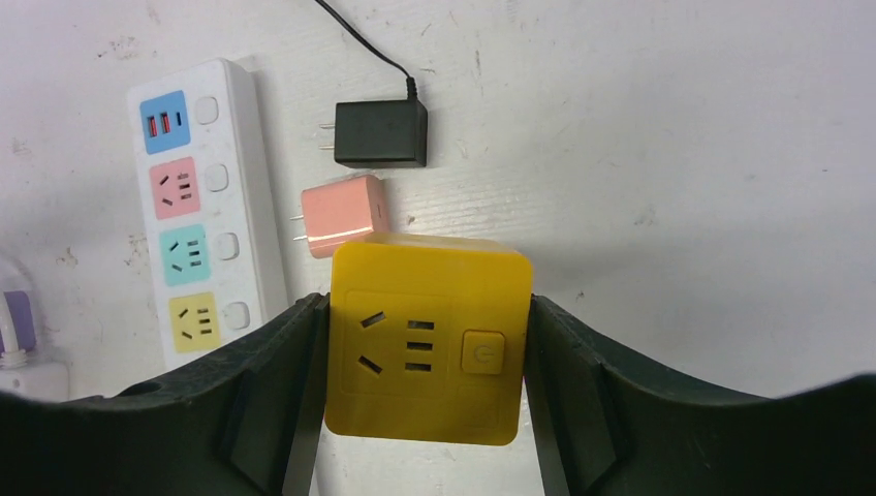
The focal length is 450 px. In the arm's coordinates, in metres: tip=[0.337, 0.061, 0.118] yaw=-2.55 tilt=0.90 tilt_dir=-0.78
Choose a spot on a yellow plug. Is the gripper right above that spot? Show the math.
Yellow plug: at (426, 351)
Where the gripper would land: (425, 302)
Offset right in the image ≈ 0.005 m
Offset up in the image ≈ -0.012 m
Image right, in the arm's axes = (cos(yaw), sin(yaw)) = (cos(-2.55), sin(-2.55)) = (-0.830, -0.558)
Image up, in the arm's axes = (-sin(yaw), cos(yaw)) = (0.558, -0.830)
Move = offset right × image right + offset up × image up = 0.005 × (-0.830, -0.558) + (-0.012) × (0.558, -0.830) = (-0.011, 0.007) m
Target = tip + move = (0.337, 0.061) + (-0.011, 0.007) = (0.326, 0.068) m
Length of the move = √((-0.011)² + 0.007²) = 0.013 m
Lined up (within 0.02 m)? 0.013 < 0.02, so yes
